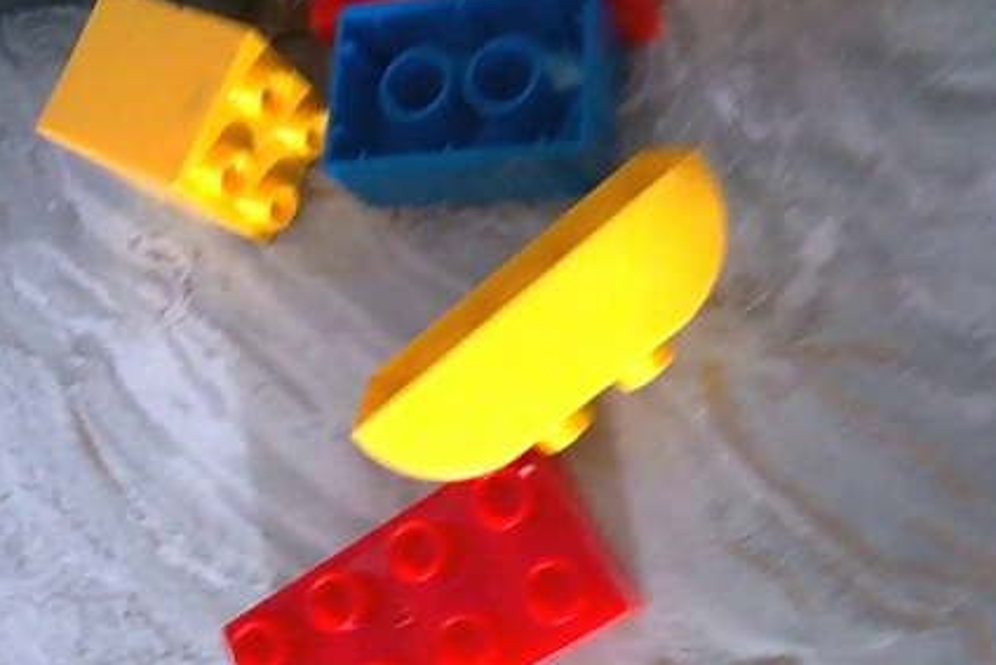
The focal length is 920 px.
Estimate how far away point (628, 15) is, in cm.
16.2
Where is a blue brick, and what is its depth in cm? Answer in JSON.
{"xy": [473, 97], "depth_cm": 15.5}
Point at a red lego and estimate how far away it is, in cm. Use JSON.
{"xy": [494, 574], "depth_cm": 14.1}
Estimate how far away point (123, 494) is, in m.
0.192
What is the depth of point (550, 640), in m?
0.137
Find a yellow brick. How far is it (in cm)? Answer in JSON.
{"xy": [175, 97], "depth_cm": 16.5}
